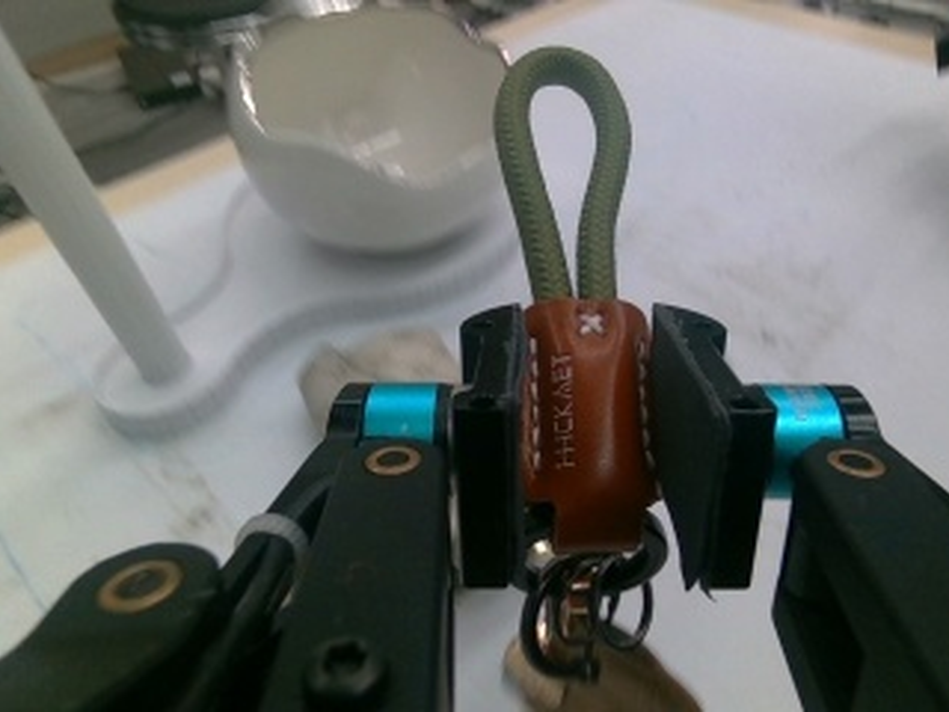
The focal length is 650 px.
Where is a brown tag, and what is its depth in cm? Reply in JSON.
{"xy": [585, 416], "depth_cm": 9.9}
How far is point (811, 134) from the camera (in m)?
0.442
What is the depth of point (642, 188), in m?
0.395
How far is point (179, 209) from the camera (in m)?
0.383
